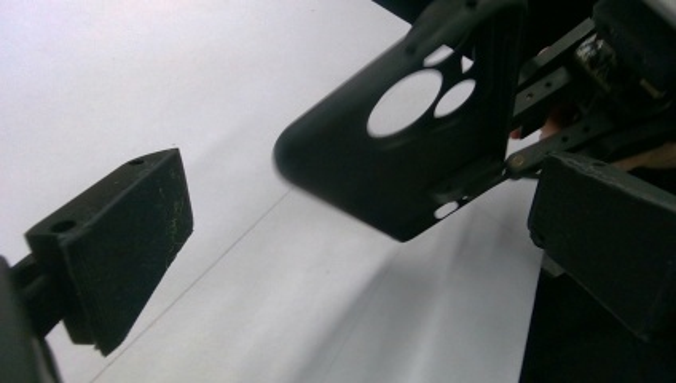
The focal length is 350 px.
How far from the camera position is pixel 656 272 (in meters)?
0.061

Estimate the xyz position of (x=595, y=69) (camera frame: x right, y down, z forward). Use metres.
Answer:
(0.128, -0.060, 0.169)

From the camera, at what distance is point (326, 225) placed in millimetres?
253

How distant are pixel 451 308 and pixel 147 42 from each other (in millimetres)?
341

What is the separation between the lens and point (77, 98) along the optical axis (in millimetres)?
254

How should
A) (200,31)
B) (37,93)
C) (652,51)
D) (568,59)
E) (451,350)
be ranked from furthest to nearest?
(200,31) > (37,93) > (451,350) > (568,59) > (652,51)

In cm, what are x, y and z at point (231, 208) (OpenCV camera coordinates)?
(-7.2, 1.2, 23.8)

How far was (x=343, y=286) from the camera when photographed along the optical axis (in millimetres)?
229

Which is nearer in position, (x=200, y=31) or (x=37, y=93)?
(x=37, y=93)

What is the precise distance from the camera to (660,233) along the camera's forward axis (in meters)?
0.060

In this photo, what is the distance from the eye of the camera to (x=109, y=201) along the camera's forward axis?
6.3 cm

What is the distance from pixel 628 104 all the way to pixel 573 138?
26mm

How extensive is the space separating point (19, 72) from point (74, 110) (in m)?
0.053

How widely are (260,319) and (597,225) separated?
0.580 feet

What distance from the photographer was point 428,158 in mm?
165

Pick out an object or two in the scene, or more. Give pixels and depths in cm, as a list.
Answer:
- case [391, 150]: 15.6 cm

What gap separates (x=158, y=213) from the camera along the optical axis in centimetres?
7.6

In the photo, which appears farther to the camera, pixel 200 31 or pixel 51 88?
pixel 200 31
